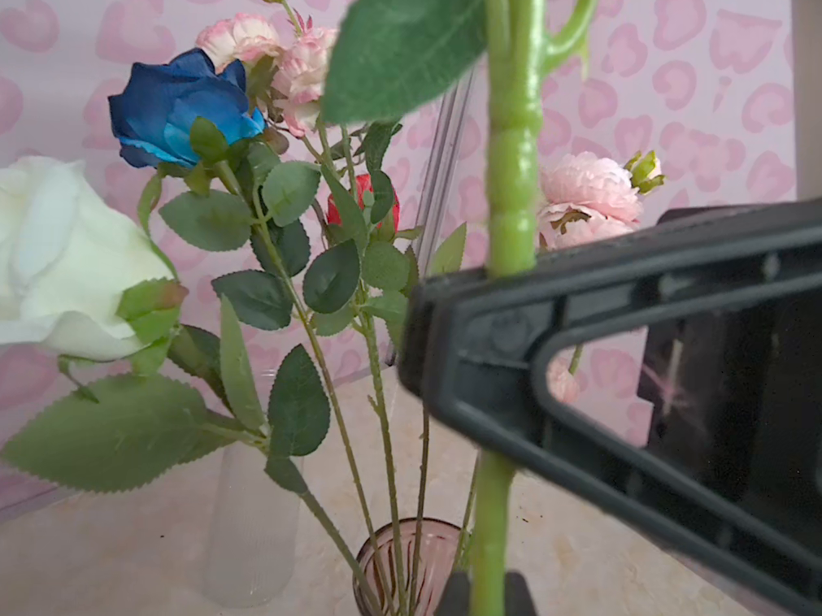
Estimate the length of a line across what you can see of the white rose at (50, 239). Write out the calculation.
Actual size ~ 4.8 cm
Edge pixels: (44, 346), (56, 159)
Size in the image = sqrt((56 - 44)**2 + (346 - 159)**2) = 187 px
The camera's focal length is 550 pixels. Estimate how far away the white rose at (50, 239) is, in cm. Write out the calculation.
Depth = focal length * actual size / size in the image = 550 * 4.8 / 187 = 14.1 cm
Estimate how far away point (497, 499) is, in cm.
8.0
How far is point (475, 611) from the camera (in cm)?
8.1
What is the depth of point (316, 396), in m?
0.282
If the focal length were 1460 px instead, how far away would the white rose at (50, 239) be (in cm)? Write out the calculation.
Depth = focal length * actual size / size in the image = 1460 * 4.8 / 187 = 37.5 cm
